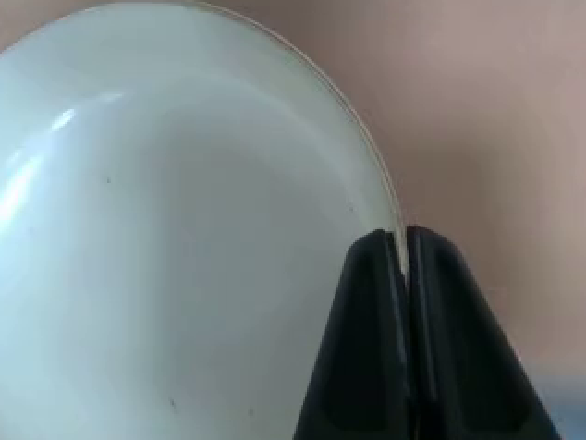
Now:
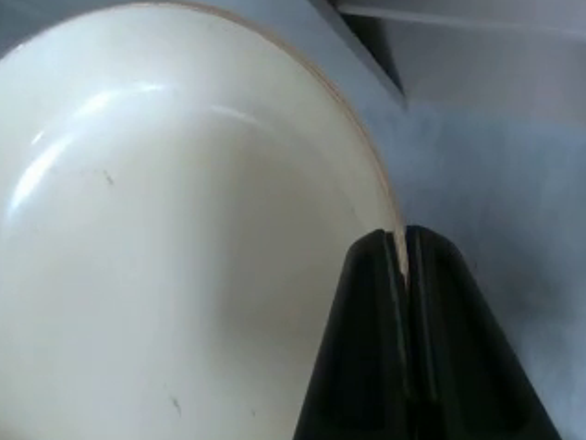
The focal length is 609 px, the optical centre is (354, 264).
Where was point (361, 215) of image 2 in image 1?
moved
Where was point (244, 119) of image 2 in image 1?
moved
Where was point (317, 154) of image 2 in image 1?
moved
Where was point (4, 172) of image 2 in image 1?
moved
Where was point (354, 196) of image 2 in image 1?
moved
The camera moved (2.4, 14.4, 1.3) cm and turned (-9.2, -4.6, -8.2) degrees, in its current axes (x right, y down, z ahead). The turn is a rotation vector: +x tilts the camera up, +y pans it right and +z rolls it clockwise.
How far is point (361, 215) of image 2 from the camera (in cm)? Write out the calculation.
Same point in image 1: it moved, so can't triangulate
Estimated depth ≈ 14.2 cm
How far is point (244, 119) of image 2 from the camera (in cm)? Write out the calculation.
Same point in image 1: it moved, so can't triangulate
Estimated depth ≈ 15.6 cm
